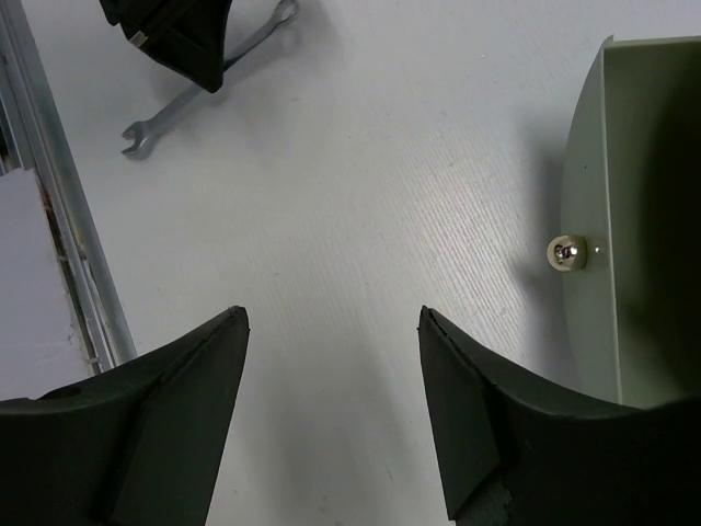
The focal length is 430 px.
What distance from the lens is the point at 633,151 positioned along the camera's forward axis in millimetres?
270

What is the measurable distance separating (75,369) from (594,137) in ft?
1.346

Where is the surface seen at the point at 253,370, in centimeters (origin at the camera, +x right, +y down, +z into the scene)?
(-7.5, 7.9, 33.3)

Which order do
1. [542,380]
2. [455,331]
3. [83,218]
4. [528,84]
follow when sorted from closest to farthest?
[542,380] < [455,331] < [528,84] < [83,218]

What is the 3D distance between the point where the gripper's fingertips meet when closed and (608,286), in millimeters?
154

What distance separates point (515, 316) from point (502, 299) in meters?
0.015

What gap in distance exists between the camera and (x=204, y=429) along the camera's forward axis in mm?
107

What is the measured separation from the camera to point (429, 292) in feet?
1.046

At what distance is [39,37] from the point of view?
39.9cm

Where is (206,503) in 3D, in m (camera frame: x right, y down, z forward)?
(-0.037, 0.061, 0.110)

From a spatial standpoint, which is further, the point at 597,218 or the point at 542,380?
the point at 597,218

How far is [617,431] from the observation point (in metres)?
0.044

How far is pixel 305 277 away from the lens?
1.099 ft

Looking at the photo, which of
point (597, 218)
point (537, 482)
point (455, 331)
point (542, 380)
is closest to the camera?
point (537, 482)

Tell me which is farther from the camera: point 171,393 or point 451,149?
point 451,149

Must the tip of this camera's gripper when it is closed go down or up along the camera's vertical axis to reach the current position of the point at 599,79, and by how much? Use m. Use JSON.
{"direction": "up", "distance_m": 0.117}

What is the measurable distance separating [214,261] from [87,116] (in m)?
0.185

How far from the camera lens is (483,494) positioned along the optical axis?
3.19 inches

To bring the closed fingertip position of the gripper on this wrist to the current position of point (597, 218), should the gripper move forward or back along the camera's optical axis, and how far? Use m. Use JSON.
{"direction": "forward", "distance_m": 0.080}

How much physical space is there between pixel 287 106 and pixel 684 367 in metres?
0.341

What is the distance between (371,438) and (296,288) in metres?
0.125

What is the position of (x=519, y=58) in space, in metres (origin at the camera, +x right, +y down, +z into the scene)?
(0.130, -0.162, 0.327)

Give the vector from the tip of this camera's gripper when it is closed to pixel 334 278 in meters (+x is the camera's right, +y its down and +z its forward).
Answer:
(-0.006, -0.009, 0.182)

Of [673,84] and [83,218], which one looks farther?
[83,218]

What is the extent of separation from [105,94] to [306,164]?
7.95 inches

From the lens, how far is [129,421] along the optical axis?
2.81 inches

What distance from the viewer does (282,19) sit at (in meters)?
0.363
